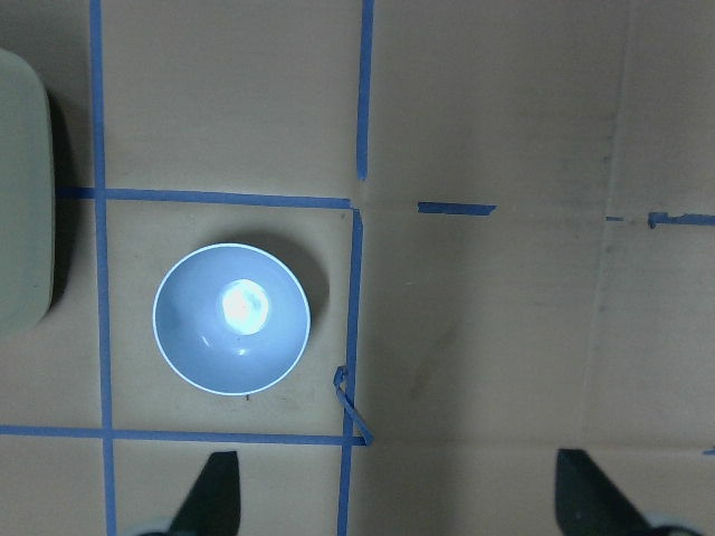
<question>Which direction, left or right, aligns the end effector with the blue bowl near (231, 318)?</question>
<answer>In the photo, the blue bowl near (231, 318) is found to the left of the gripper.</answer>
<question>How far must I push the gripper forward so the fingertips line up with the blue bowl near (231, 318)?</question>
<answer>Only counting the approach direction, the blue bowl near (231, 318) is forward of the fingertip plane by 33.5 centimeters.</answer>
